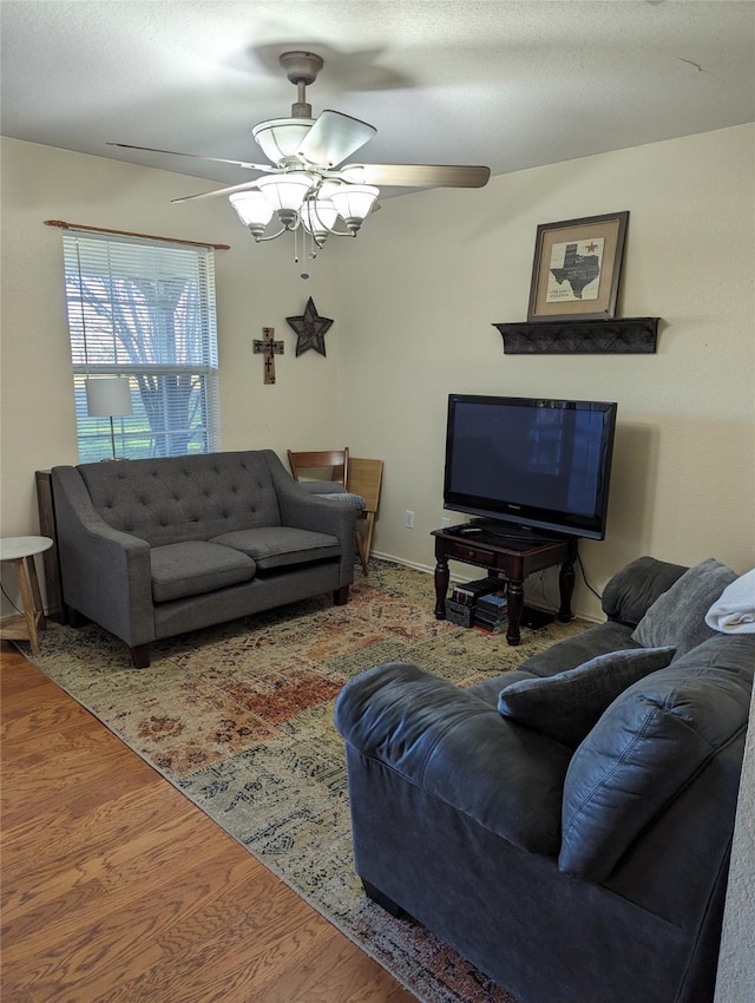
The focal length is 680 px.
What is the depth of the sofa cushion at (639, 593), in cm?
275.4
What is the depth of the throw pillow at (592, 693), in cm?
150.4
